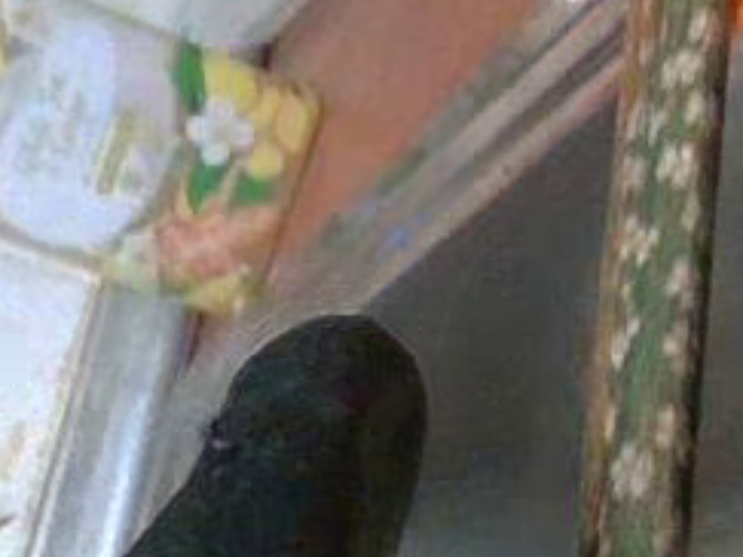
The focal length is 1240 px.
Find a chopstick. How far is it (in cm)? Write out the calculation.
Position in the image: (658, 255)
Endpoints: (616, 121), (723, 130)
Apparent size = √((723 − 616)² + (130 − 121)²) = 107 px
True size ≈ 1.0 cm
Distance from the camera = focal length × true size ÷ apparent size = 1240 × 1.0 ÷ 107 = 11.6 cm
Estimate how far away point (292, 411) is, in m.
0.084
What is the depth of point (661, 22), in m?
0.119
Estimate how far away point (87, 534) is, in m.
0.415
